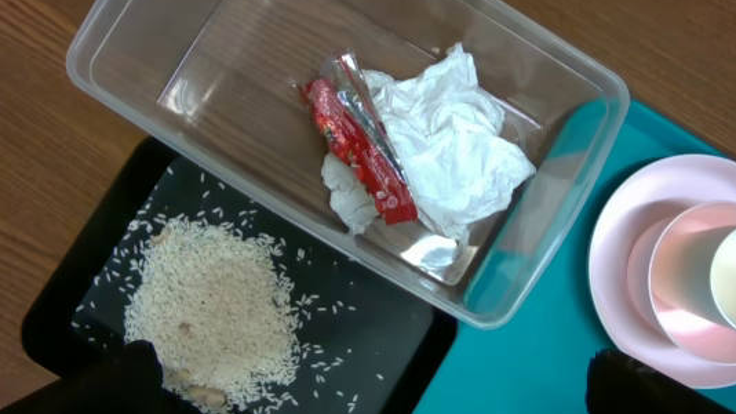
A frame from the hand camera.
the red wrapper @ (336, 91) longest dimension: 126 mm
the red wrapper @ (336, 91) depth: 322 mm
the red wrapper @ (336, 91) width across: 39 mm
